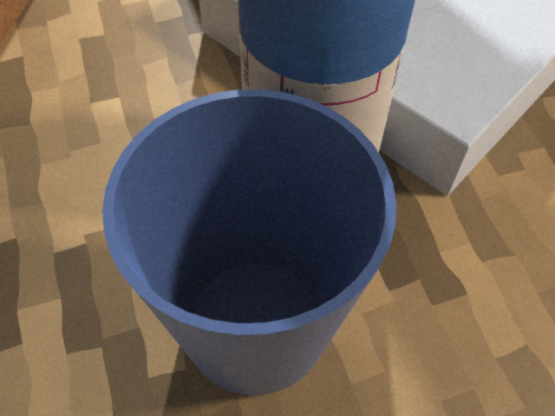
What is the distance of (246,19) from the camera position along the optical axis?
19.8 cm

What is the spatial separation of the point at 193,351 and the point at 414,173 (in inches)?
5.98

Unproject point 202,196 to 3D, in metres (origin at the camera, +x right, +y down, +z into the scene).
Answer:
(-0.027, -0.004, 0.224)

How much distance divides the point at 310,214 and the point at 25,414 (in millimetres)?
131

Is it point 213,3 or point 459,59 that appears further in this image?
point 213,3

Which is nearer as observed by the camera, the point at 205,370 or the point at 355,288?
the point at 355,288

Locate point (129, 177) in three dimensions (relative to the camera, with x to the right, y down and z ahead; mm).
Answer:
(-44, -9, 186)

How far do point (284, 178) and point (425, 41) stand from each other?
11.8 cm

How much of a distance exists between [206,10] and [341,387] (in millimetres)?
207

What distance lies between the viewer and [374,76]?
20.4 cm

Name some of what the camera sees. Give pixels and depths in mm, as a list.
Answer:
- cup (250, 230): 249 mm

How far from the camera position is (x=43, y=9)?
0.359 meters

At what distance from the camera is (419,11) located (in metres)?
0.305

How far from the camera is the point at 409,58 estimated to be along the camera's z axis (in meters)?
0.287

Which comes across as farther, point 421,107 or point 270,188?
point 421,107

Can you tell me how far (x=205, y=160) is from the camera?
0.700 feet

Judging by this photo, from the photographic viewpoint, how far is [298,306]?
256mm

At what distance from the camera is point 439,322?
257 mm
